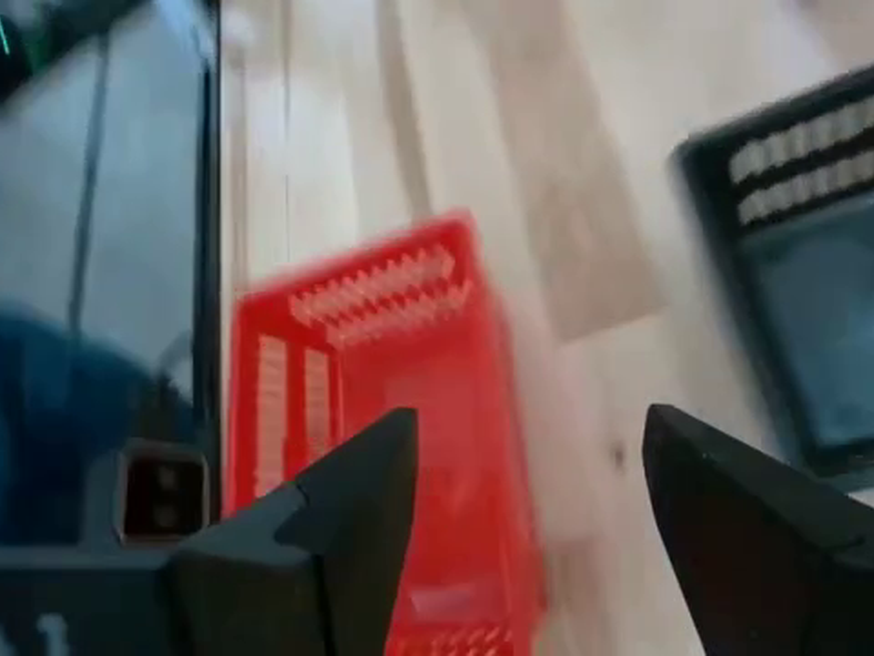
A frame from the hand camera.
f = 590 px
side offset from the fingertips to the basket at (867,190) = 13.1 cm right
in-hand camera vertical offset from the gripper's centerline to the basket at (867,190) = 3.0 cm up
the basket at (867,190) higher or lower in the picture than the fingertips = higher
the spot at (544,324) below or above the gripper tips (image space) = above
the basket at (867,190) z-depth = 21.1 cm
